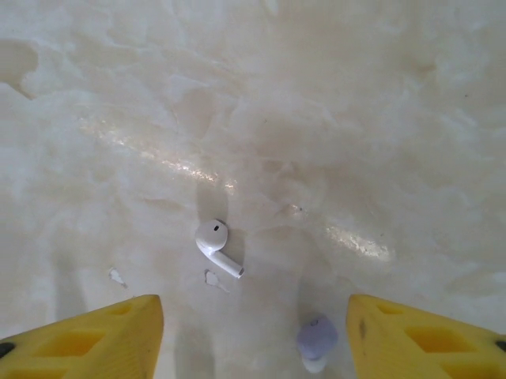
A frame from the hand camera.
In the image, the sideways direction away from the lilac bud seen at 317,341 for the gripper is left.
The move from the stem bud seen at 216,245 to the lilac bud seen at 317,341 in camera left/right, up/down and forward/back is 0.05 metres to the right, 0.05 metres down and 0.00 metres back.
